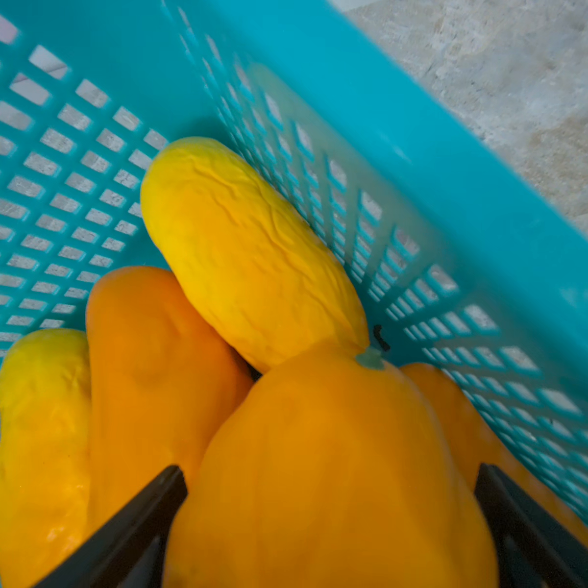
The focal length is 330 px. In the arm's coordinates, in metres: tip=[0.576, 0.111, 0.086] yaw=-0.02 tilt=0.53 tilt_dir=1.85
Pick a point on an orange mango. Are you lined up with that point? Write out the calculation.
Orange mango: pixel (325, 432)
Spot straight below the gripper: (338, 482)
Gap right in the picture ≈ 0.002 m
Gap up in the picture ≈ 0.021 m
Picture right, in the arm's axes = (cos(yaw), sin(yaw)) = (cos(-0.02), sin(-0.02)) = (1.000, -0.020)
Picture up, in the arm's axes = (-sin(yaw), cos(yaw)) = (0.020, 1.000)
Move = gap right · picture right + gap up · picture up = 0.002 · (1.000, -0.020) + 0.021 · (0.020, 1.000) = (0.002, 0.021) m
Target = tip + move = (0.576, 0.111) + (0.002, 0.021) = (0.578, 0.132) m
Length of the move = √(0.002² + 0.021²) = 0.021 m
Lined up (within 0.02 m)? 0.021 ≥ 0.02, so no
